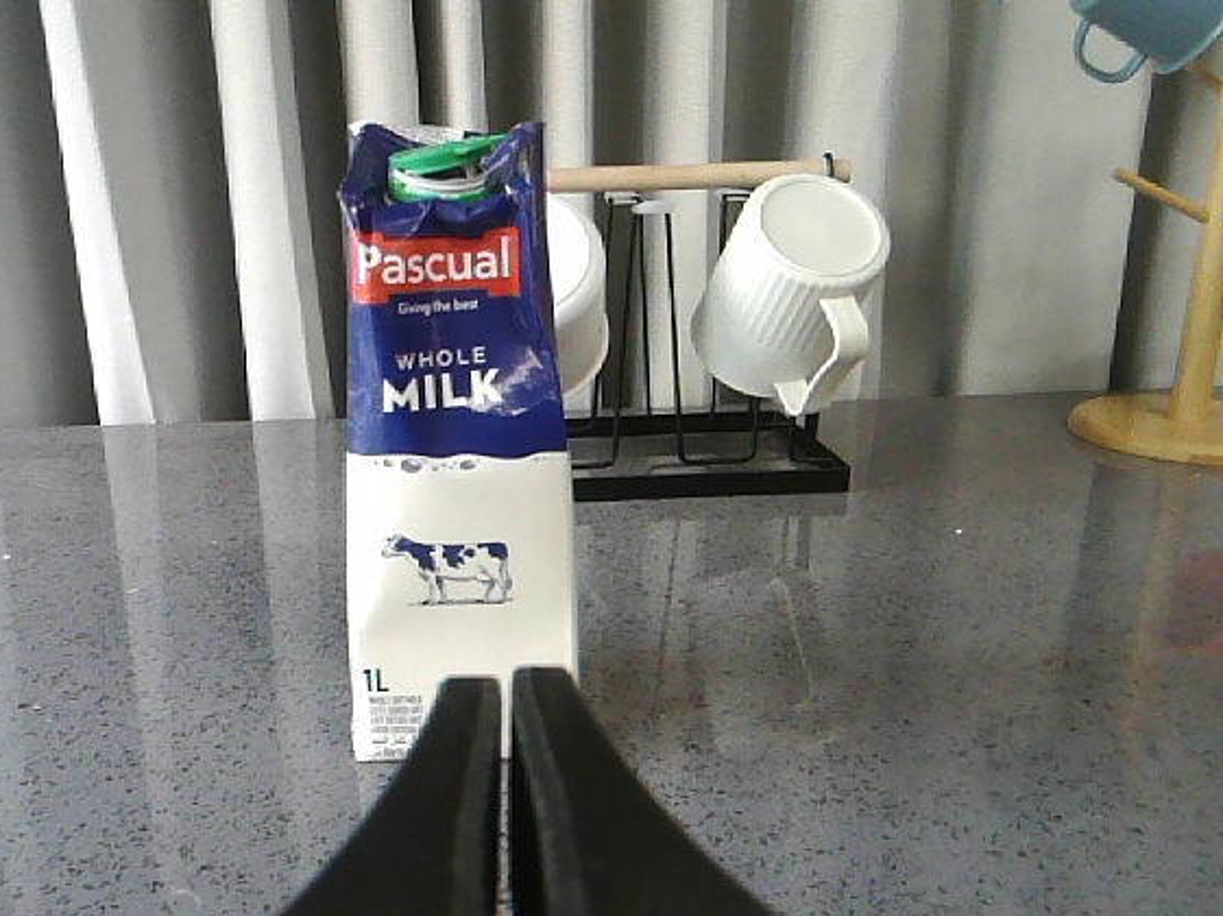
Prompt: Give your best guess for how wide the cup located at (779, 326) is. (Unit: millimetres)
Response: 83 mm.

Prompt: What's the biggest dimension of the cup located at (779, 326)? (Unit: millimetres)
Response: 117 mm.

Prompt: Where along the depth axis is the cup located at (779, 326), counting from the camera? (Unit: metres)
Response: 0.548 m.

